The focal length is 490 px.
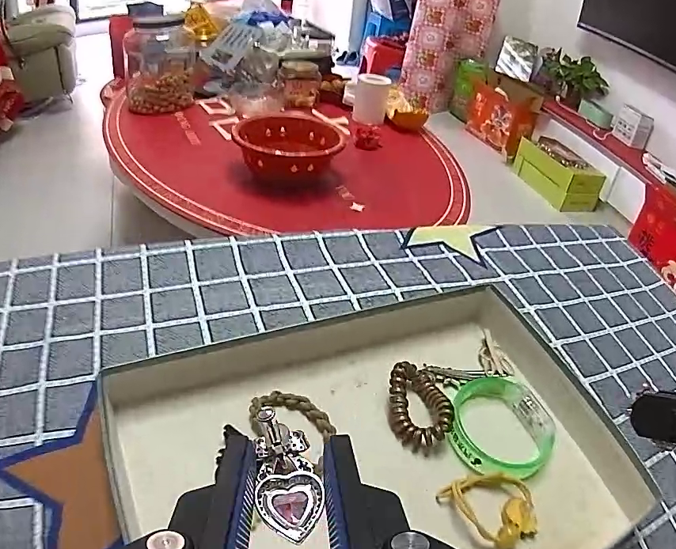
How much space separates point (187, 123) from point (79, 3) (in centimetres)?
390.9

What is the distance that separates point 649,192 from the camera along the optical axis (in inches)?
58.33

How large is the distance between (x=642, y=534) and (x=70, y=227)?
59.57 inches

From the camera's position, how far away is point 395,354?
341 mm

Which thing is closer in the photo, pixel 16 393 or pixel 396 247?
pixel 16 393

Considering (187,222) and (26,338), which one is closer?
(26,338)

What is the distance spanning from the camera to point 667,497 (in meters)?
0.27

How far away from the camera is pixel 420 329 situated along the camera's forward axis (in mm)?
357

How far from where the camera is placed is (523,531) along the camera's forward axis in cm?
23.7

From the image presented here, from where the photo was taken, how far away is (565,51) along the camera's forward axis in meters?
2.23

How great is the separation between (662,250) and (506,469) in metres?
1.61

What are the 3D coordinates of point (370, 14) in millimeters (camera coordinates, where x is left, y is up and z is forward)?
(-251, 1734, 2928)

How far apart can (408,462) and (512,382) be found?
0.321 feet

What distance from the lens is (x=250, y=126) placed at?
78.4 centimetres

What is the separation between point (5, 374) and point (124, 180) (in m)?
0.55

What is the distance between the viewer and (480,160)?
212.5 cm

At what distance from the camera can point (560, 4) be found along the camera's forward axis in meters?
2.16

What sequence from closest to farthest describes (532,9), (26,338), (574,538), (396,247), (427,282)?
(574,538), (26,338), (427,282), (396,247), (532,9)

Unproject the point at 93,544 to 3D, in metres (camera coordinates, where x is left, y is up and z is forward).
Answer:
(0.126, -0.139, 0.202)

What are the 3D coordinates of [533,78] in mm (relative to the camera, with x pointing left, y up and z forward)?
(-1070, 1073, 2354)

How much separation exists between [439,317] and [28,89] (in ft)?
7.52

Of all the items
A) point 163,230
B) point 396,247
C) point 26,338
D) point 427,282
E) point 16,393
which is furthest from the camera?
point 163,230

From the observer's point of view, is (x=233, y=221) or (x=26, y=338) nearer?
(x=26, y=338)
